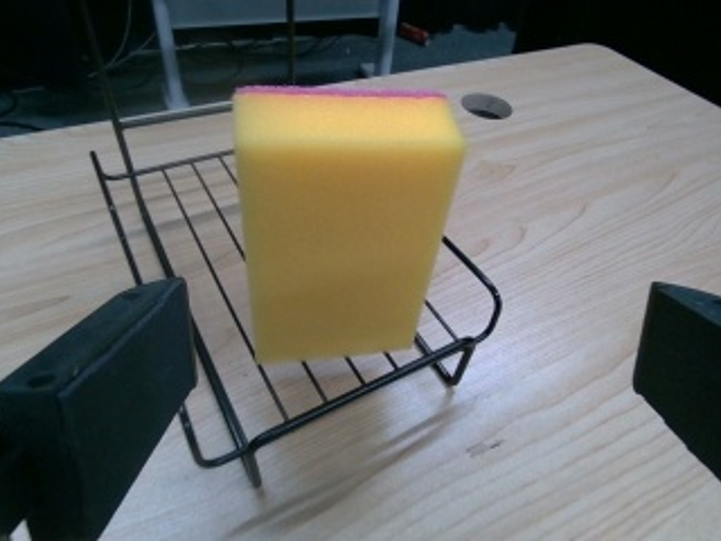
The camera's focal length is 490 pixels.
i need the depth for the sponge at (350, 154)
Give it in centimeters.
Approx. 14.5 cm
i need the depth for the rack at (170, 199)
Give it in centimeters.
Approx. 32.7 cm
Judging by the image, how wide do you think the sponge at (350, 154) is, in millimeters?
Approx. 68 mm
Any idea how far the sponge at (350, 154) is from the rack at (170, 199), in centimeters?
Approx. 22.1 cm
